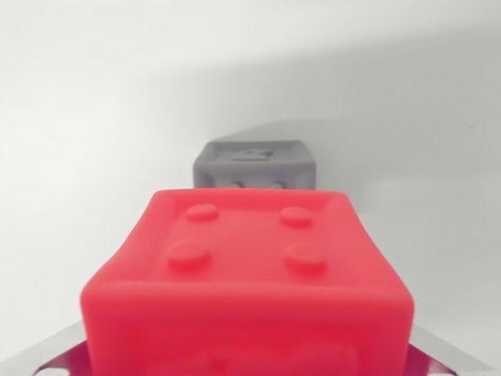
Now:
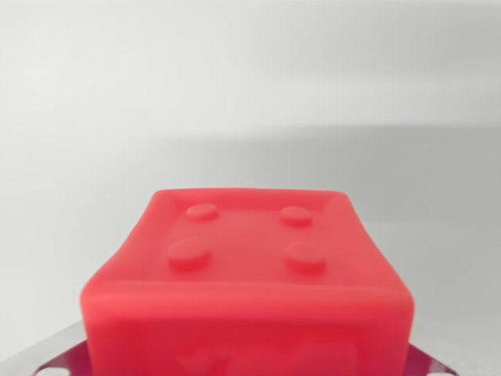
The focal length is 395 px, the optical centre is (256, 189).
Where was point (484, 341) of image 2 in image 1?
out of view
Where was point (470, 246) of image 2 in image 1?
out of view
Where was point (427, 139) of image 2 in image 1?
out of view
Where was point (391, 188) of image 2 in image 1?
out of view
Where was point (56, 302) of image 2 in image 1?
out of view
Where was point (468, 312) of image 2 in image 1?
out of view
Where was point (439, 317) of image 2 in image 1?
out of view
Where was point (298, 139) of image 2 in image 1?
out of view
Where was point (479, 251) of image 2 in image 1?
out of view
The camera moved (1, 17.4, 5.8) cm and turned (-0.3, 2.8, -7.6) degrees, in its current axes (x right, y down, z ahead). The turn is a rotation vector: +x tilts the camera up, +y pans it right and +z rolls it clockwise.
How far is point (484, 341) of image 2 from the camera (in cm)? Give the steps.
In image 1: out of view, so can't triangulate
Depth by eye ~ 25.8 cm
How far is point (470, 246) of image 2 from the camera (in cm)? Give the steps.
In image 1: out of view, so can't triangulate
Depth by eye ~ 23.9 cm
